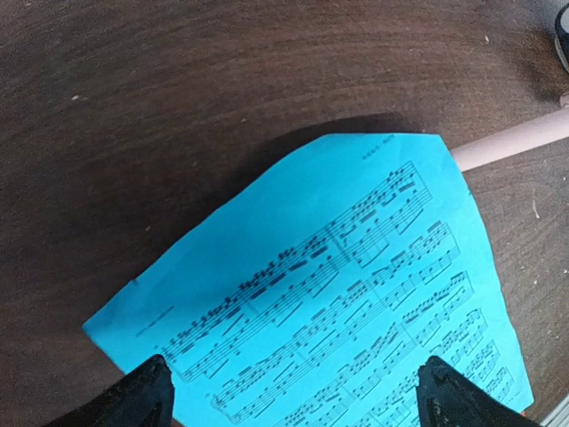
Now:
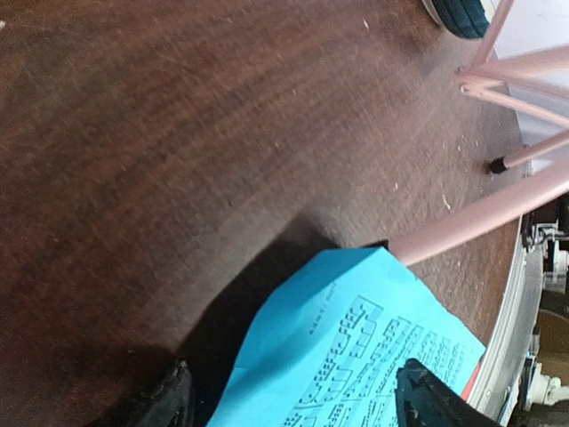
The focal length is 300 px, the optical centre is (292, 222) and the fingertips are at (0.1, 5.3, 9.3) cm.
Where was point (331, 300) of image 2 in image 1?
[387, 144]
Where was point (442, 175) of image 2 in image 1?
[537, 183]
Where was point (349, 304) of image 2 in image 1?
[401, 164]
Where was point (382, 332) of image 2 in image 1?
[427, 227]
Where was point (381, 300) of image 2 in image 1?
[431, 184]
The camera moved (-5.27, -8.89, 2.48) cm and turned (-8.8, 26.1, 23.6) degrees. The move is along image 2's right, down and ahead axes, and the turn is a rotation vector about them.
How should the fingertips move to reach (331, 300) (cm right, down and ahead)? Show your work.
Same point in image 1: (387, 144)
Lens distortion: small
Corrected for the turn = (387, 144) rotated by (8.8, -26.1, -23.6) degrees = (201, 89)
Shift in y = 89 − 300 = -211 px
Pixels from centre = 89 − 222 = -133 px
Depth = (focal length × move down − pixels from centre × move ahead) ÷ shift = (300 × (-8.89) − (-133) × 2.48) ÷ (-211) = (-2667 − (-329.84)) ÷ (-211) = -2337.16 ÷ (-211) = 11.1 cm
Right of the camera = (x − centre x) × depth ÷ focal length = (331 − 292) × 11.1 ÷ 300 = 1.4 cm
Down from the camera = (y − centre y) × depth ÷ focal length = (300 − 222) × 11.1 ÷ 300 = 2.9 cm
Offset = (right, down, depth) − fingertips = (1.4, 2.9, 11.1) − (0.1, 5.3, 9.3) = (1.3, -2.4, 1.8) cm
Between the fingers? no
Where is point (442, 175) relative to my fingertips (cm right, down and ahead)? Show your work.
Same point in image 1: (537, 183)
Lens distortion: too large to triangulate
Estimated depth ≈ 22.2 cm
Right of the camera ≈ 12.3 cm
Down from the camera ≈ -3.8 cm
Offset = (right, down, depth) − fingertips = (12.3, -3.8, 22.2) − (0.1, 5.3, 9.3) = (12.2, -9.1, 12.9) cm
Between the fingers? no
